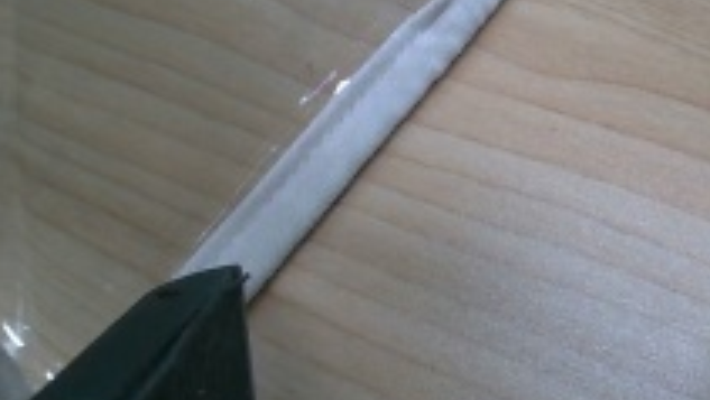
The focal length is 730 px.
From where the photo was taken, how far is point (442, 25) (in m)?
0.142

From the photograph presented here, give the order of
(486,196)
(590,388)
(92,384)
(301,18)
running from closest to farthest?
1. (92,384)
2. (590,388)
3. (486,196)
4. (301,18)

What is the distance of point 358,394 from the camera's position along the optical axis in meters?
0.105

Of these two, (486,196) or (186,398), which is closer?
(186,398)

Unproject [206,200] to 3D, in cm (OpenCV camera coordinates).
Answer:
(-2.4, 0.0, 12.8)

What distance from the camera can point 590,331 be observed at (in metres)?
0.106

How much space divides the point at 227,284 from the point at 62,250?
2.03 inches

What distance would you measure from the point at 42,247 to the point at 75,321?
0.016 metres

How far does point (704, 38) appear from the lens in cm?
13.4

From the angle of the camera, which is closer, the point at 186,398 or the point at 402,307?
the point at 186,398

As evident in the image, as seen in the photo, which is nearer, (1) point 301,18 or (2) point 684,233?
(2) point 684,233

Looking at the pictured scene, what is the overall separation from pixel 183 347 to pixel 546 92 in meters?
0.085

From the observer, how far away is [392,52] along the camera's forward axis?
0.459 ft

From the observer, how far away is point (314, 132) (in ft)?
0.435

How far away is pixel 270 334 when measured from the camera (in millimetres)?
113

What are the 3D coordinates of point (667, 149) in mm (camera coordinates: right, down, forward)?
(54, -9, 122)

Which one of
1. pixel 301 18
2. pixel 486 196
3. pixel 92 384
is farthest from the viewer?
pixel 301 18

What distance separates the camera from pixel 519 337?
107 mm

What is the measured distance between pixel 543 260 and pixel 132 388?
2.70 inches

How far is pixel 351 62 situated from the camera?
5.59 inches

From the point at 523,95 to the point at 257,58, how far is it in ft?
0.166

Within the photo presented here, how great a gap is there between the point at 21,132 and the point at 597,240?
0.103m

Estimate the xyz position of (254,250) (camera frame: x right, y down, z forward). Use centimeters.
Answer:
(-1.6, 0.8, 12.1)
